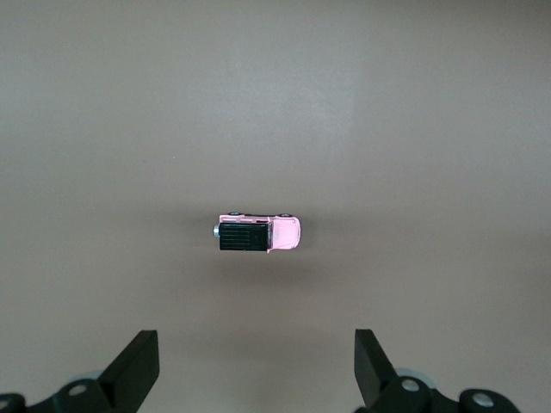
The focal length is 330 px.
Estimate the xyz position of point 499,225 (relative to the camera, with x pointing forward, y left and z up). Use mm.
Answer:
(542, -363, -26)

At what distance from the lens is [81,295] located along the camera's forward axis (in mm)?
556

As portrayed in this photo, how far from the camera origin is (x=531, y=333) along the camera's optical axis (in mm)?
575

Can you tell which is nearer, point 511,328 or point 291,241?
point 291,241

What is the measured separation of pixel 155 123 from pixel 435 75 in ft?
1.416

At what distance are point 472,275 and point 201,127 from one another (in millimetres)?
505

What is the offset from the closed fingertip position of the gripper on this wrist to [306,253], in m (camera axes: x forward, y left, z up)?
(0.384, -0.057, -0.008)

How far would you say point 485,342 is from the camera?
57.7 cm

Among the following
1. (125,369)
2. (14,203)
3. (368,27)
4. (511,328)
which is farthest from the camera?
(511,328)

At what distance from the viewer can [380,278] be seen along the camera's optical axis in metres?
0.555

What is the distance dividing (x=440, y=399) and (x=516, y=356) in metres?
0.635

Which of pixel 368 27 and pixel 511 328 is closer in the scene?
pixel 368 27

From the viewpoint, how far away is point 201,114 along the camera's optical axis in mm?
508

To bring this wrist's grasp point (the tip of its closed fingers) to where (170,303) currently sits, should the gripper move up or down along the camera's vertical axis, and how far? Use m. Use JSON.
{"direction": "down", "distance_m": 0.094}

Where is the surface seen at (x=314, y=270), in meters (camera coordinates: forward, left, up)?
(0.553, -0.060, -0.100)

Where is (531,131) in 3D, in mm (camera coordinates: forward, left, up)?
(516, -396, 124)

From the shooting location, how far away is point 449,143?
0.518m

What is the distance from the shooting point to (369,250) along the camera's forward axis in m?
0.547

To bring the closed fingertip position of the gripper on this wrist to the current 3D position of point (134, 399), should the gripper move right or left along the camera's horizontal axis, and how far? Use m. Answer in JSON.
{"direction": "left", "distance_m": 0.044}

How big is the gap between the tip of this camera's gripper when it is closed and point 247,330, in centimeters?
43.2

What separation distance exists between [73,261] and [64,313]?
0.095 metres

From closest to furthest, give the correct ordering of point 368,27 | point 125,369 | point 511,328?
point 125,369 → point 368,27 → point 511,328

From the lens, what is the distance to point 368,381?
0.422 ft

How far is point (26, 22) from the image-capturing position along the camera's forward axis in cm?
48.3

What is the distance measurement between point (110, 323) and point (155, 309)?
0.271ft

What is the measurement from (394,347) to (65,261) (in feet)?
1.884
